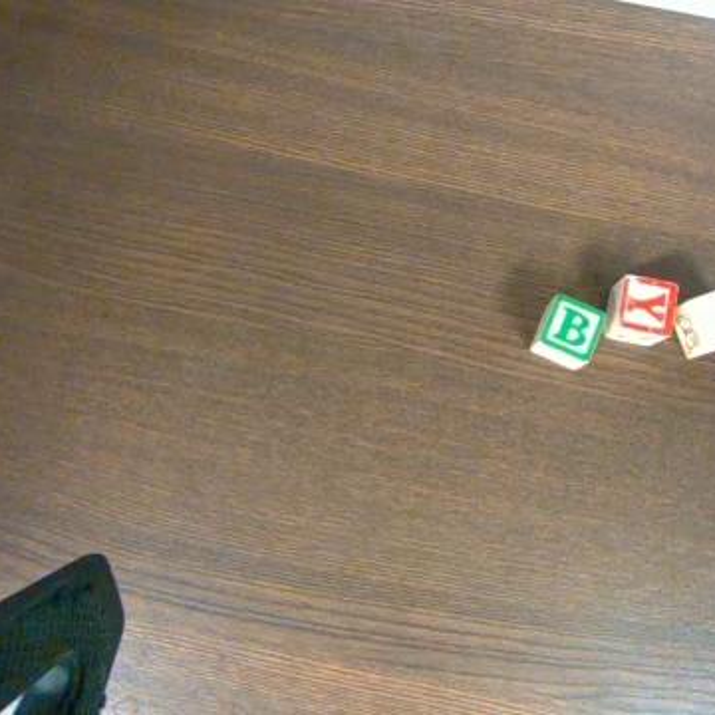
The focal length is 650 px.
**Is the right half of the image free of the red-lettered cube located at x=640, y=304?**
no

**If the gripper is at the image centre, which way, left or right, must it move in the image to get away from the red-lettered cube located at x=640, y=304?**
left

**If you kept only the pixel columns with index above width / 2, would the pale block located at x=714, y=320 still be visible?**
yes

